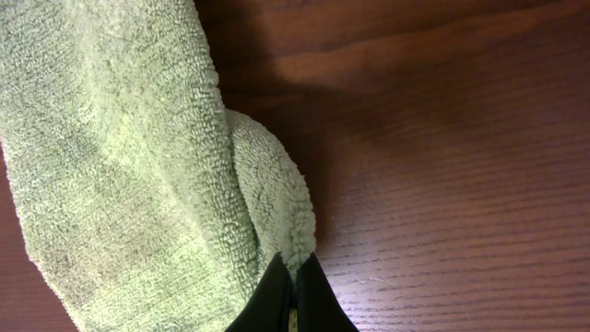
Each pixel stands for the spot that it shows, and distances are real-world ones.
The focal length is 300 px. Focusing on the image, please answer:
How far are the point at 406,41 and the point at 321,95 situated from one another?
0.157ft

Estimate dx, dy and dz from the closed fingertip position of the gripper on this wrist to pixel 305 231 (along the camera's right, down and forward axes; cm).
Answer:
(0.4, -1.3, 0.2)

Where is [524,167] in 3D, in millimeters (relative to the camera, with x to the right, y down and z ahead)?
(107, 1, 136)

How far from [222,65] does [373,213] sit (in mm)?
116

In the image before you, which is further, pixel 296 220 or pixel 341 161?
pixel 341 161

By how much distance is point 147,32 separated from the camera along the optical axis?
155 millimetres

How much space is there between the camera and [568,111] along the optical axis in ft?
0.427

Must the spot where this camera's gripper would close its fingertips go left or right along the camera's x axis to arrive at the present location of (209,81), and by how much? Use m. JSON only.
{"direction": "left", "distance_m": 0.040}

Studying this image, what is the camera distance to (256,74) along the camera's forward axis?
163 millimetres

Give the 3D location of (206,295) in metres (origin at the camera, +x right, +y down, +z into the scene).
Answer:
(-0.050, 0.077, 0.176)

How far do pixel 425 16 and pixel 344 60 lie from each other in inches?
1.66

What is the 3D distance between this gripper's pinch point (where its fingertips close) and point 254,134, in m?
0.070

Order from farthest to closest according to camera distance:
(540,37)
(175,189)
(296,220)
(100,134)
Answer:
(100,134) → (175,189) → (540,37) → (296,220)

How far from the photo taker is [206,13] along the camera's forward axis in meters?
0.167

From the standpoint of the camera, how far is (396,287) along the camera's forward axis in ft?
0.509

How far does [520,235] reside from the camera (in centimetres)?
13.9

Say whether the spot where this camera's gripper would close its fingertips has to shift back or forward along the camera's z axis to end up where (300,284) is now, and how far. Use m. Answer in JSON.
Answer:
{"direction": "back", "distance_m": 0.025}

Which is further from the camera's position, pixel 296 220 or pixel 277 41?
pixel 277 41

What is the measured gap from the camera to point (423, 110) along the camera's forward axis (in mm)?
145

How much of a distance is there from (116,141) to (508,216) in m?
0.218

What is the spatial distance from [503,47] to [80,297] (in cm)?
28.7

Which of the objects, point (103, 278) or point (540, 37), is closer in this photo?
point (540, 37)

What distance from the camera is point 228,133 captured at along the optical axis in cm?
14.5

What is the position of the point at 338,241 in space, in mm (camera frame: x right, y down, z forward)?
(25, 41, 160)

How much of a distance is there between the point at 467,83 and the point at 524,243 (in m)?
0.079

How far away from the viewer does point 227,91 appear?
16.9 centimetres

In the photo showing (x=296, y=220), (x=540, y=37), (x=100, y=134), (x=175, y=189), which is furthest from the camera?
(x=100, y=134)
